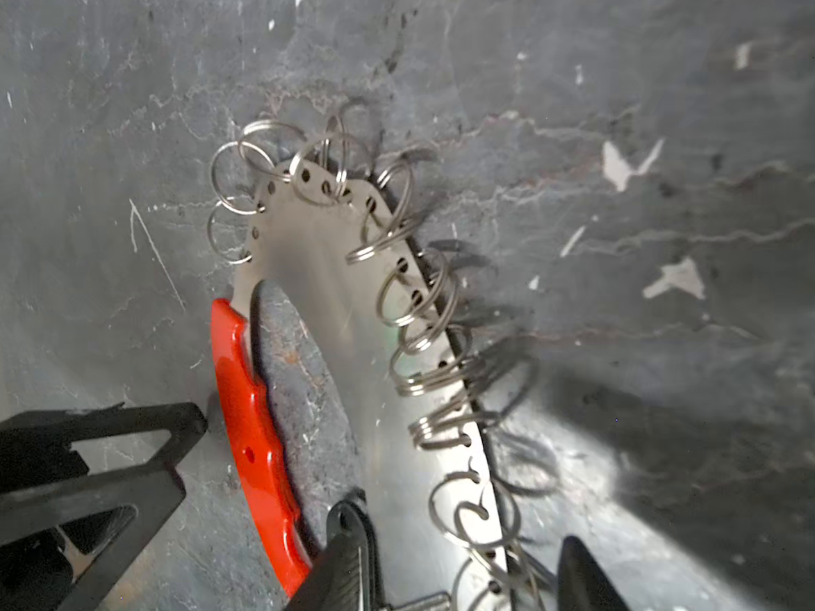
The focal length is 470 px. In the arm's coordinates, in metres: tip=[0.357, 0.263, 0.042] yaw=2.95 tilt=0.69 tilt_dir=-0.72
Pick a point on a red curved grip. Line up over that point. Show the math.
Red curved grip: pixel (256, 446)
Where the gripper would land: (532, 489)
Gap right in the image: about -0.118 m
Gap up in the image: about -0.019 m (measured in the arm's xy plane; from this camera angle, the point appears above the landing spot)
Image right, in the arm's axes = (cos(yaw), sin(yaw)) = (cos(2.95), sin(2.95)) = (-0.982, 0.190)
Image up, in the arm's axes = (-sin(yaw), cos(yaw)) = (-0.190, -0.982)
Move = gap right * image right + gap up * image up = -0.118 * (-0.982, 0.190) + (-0.019) * (-0.190, -0.982) = (0.119, -0.004) m
Target = tip + move = (0.357, 0.263) + (0.119, -0.004) = (0.476, 0.259) m
Distance to move = sqrt(0.119^2 + (-0.004)^2) = 0.119 m
Lined up already (within 0.02 m)? 0.119 >= 0.02, so no
